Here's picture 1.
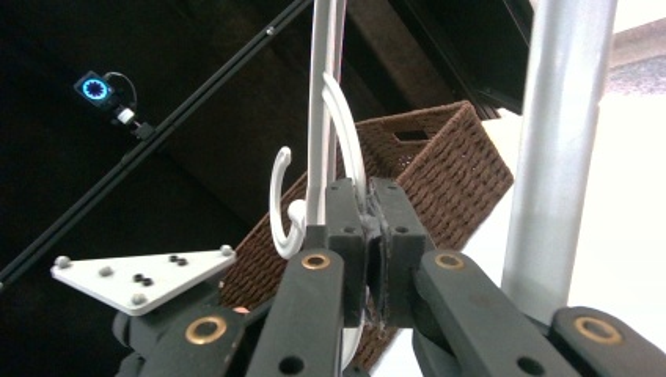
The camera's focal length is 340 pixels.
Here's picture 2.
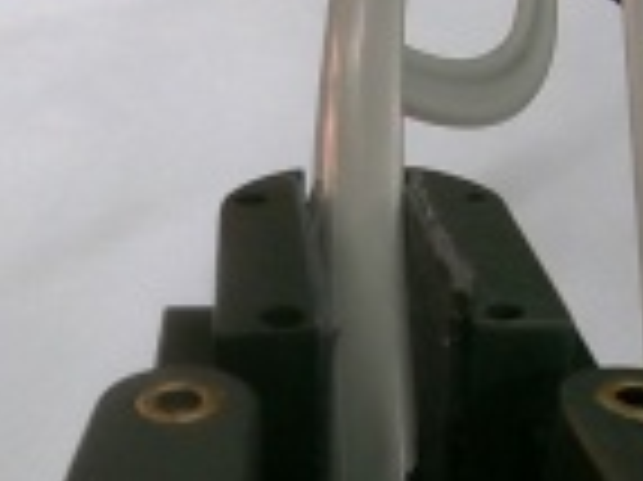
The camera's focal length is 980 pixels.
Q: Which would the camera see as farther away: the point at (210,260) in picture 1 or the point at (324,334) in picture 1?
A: the point at (210,260) in picture 1
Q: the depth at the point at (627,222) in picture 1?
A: 27.8 centimeters
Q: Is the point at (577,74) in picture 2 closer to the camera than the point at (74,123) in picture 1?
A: yes
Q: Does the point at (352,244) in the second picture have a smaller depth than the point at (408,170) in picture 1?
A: yes
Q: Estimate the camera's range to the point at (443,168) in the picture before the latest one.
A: 35.3 centimeters
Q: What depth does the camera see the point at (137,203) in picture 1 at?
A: 107.1 centimeters
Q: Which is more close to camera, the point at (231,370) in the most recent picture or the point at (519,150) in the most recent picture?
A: the point at (231,370) in the most recent picture
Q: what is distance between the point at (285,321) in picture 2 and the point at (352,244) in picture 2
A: 1.8 centimeters
